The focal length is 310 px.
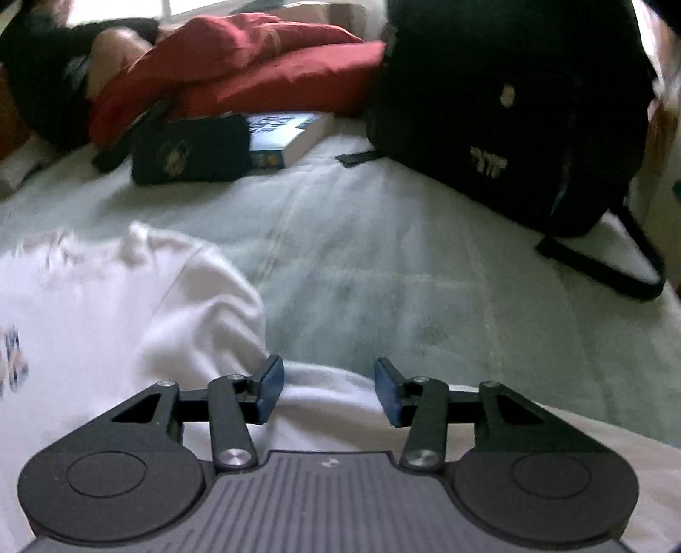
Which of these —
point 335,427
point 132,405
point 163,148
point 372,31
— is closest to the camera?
point 132,405

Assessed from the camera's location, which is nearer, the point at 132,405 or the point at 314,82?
the point at 132,405

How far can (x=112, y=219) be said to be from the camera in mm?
314

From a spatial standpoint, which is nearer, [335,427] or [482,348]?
[335,427]

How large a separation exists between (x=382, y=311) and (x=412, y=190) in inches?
6.60

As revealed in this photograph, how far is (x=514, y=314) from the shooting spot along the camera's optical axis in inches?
7.40

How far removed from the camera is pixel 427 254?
9.22 inches

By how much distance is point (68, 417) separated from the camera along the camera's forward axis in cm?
12.7

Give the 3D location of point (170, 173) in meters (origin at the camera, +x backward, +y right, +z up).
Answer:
(-0.351, -0.202, 0.151)

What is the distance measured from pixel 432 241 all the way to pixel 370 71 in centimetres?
37.8

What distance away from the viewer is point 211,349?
0.499ft

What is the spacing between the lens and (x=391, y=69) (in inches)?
12.26

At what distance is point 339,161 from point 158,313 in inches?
10.72

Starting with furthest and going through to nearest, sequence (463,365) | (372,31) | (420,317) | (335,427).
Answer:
(372,31) → (420,317) → (463,365) → (335,427)

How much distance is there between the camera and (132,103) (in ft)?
1.770

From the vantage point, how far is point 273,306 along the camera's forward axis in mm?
199

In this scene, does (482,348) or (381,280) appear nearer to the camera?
(482,348)

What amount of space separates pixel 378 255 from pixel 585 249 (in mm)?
207

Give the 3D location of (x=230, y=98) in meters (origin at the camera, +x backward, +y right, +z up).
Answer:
(-0.495, -0.184, 0.362)

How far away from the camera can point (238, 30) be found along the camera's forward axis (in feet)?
1.666

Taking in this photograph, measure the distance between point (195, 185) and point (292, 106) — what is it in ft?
0.839

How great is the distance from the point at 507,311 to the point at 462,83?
9.10 inches

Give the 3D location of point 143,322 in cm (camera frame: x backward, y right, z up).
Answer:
(-17.6, -11.7, -1.9)
